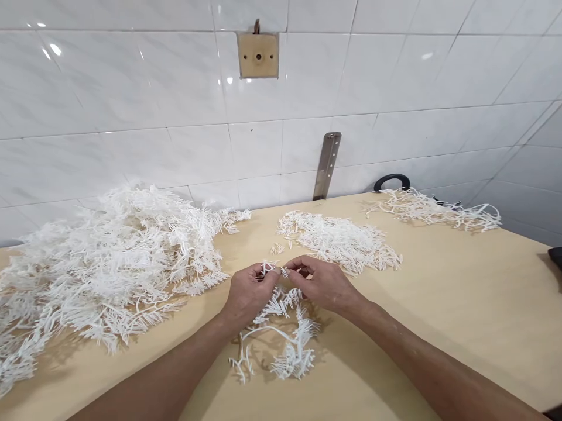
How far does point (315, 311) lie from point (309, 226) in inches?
10.74

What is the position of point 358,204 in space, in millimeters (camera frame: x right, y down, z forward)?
(262, -27, 708)

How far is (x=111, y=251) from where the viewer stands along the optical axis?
0.32 metres

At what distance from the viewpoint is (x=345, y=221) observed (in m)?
0.59

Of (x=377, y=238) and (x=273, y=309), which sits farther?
(x=377, y=238)

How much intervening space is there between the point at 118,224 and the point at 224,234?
25.7 cm

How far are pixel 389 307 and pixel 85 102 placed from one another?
784 mm

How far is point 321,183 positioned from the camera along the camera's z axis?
0.70 m

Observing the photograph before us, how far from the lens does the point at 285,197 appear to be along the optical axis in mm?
685

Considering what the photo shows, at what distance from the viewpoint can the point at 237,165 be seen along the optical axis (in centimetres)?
53.9

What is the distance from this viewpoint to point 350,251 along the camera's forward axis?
47.3cm

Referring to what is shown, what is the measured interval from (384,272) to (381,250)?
0.07 metres

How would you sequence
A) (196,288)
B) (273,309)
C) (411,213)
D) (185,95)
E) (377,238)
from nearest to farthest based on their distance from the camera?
(273,309) < (196,288) < (185,95) < (377,238) < (411,213)

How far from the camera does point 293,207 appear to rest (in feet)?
2.21

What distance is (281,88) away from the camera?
0.45 meters

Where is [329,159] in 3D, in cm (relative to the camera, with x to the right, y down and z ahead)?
(15.2, -22.1, 64.2)

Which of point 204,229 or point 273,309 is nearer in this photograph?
point 273,309

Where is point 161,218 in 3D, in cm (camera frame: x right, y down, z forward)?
(-28.1, 2.4, 39.6)

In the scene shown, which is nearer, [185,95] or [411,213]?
[185,95]

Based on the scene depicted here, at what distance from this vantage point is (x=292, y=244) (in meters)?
0.49

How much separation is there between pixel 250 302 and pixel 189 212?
0.28m

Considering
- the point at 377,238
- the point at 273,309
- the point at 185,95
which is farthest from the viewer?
the point at 377,238

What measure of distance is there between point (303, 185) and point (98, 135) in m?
0.59
